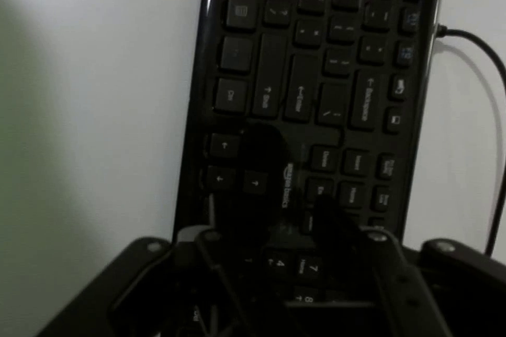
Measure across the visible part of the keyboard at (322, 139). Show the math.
Actual size ≈ 13.5 cm
Edge pixels: (187, 122), (416, 152)
Size in the image = √((416 - 187)² + (152 - 122)²) = 231 px
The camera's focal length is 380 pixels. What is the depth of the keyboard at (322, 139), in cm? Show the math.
Distance = focal length · actual size / size in the image = 380 · 13.5 / 231 = 22.2 cm
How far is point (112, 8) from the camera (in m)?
0.222
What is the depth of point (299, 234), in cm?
22.8
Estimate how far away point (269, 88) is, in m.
0.219
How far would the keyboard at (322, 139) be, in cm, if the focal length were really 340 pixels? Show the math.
Distance = focal length · actual size / size in the image = 340 · 13.5 / 231 = 19.9 cm
